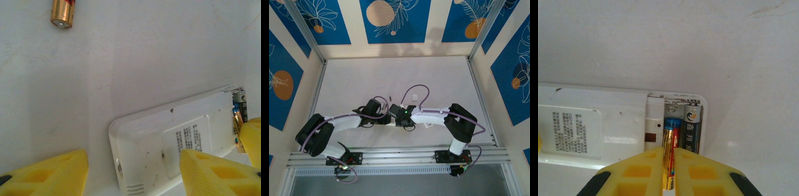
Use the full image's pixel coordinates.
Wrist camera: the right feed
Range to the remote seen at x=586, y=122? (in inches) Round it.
4 inches.

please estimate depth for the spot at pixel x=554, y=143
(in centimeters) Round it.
10 centimeters.

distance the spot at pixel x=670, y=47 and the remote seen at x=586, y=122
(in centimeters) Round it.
7 centimeters.

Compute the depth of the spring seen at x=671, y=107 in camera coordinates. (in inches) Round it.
4 inches.

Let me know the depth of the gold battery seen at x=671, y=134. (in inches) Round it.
4 inches.

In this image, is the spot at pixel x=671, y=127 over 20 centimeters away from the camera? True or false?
False.

